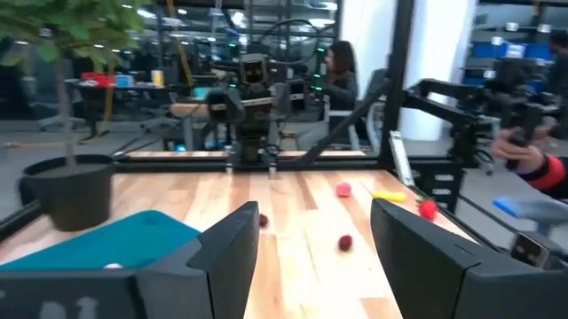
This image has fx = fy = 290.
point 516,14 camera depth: 4.55 meters
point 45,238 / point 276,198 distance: 0.39 meters
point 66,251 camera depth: 0.31 meters
